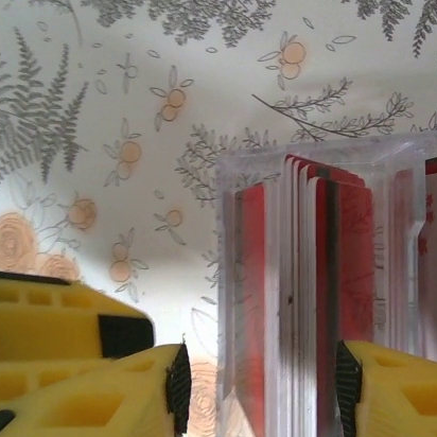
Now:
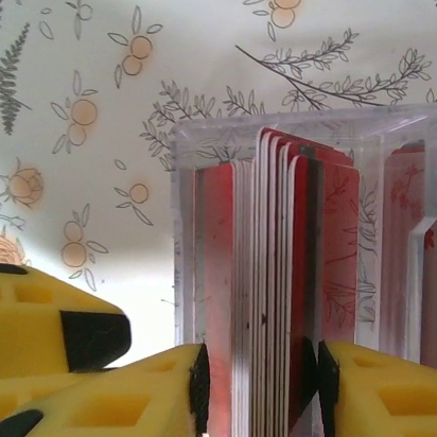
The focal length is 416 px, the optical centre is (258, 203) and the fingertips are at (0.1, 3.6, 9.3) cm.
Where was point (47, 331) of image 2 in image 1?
[87, 328]
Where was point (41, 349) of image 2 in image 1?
[82, 341]
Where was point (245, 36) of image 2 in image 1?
[260, 87]
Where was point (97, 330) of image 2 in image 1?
[127, 330]
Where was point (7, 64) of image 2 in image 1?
[70, 115]
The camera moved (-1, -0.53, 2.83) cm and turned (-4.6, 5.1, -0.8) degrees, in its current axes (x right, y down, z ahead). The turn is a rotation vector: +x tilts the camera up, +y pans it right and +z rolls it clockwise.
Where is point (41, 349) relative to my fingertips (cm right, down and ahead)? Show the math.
Match in image 1: (82, 341)
Lens distortion: small
Without the rotation = (82, 341) rotated by (4.6, -5.1, 0.8) degrees = (40, 307)
Parallax in y = 307 - 349 = -42 px
Pixels from centre = 307 - 203 = 104 px
Depth = (focal length · move down - pixels from centre · move ahead) / parallax = (416 · (-0.53) - 104 · 2.83) / (-42) = (-220.48 - 294.32) / (-42) = -514.8 / (-42) = 12.3 cm
Right of the camera = (x - centre x) · depth / focal length = (41 - 258) · 12.3 / 416 = -6.4 cm
Down from the camera = (y - centre y) · depth / focal length = (349 - 203) · 12.3 / 416 = 4.3 cm
From the fingertips = (right, down, depth) - fingertips = (-6.4, 4.3, 12.3) - (0.1, 3.6, 9.3) = (-6.5, 0.7, 3.0) cm
Between the fingers? no
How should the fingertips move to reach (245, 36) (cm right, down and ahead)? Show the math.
Match in image 1: (260, 87)
Lens distortion: small
Without the rotation = (260, 87) rotated by (4.6, -5.1, 0.8) degrees = (224, 49)
Parallax in x = 224 - 245 = -21 px
Pixels from centre = 224 - 258 = -34 px
Depth = (focal length · move right - pixels from centre · move ahead) / parallax = (416 · (-1) - (-34) · 2.83) / (-21) = (-416 - (-96.22)) / (-21) = -319.78 / (-21) = 15.2 cm
Right of the camera = (x - centre x) · depth / focal length = (245 - 258) · 15.2 / 416 = -0.5 cm
Down from the camera = (y - centre y) · depth / focal length = (36 - 203) · 15.2 / 416 = -6.1 cm
From the fingertips = (right, down, depth) - fingertips = (-0.5, -6.1, 15.2) - (0.1, 3.6, 9.3) = (-0.6, -9.7, 5.9) cm
Between the fingers? no
